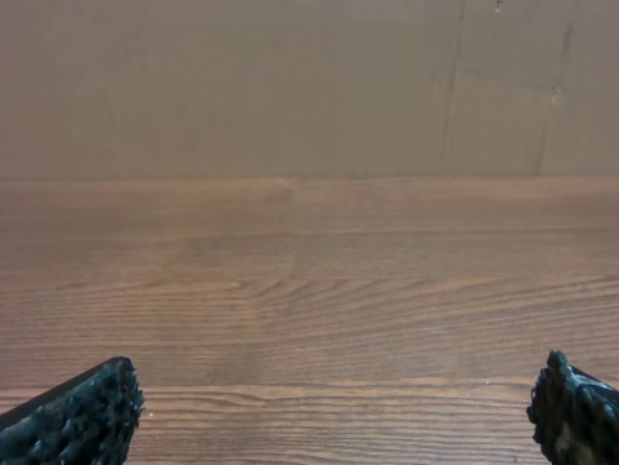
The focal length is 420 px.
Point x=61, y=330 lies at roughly 363mm from the camera.
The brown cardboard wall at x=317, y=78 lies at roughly 543mm from the camera.
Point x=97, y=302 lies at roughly 392mm from the camera.
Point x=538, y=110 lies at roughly 548mm from the camera.
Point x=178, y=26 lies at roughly 521mm from the camera.
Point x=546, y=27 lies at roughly 500mm from the camera.
